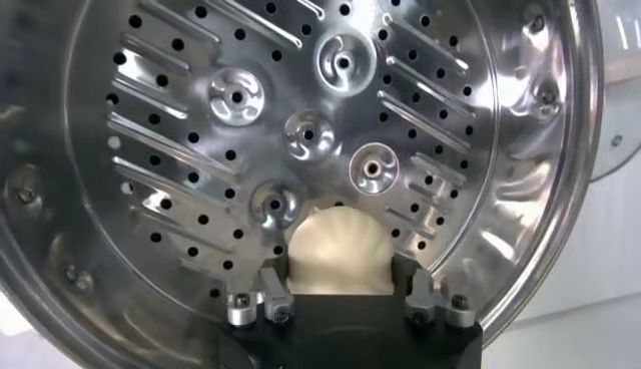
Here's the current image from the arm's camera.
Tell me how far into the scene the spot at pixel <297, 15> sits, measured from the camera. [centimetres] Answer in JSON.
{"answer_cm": 20.1}
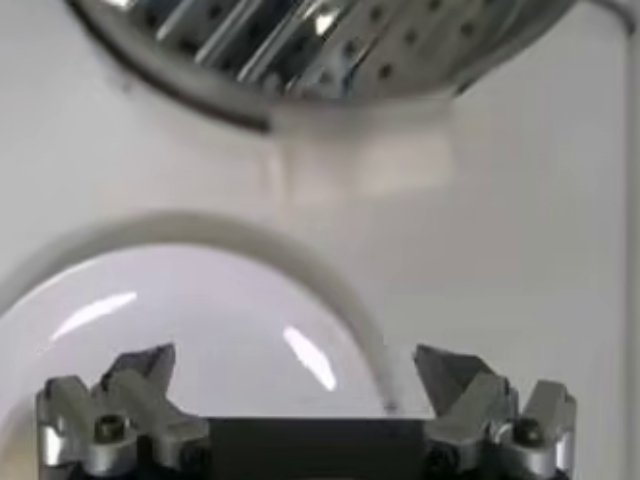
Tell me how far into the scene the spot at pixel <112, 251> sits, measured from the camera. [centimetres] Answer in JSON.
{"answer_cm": 44.7}
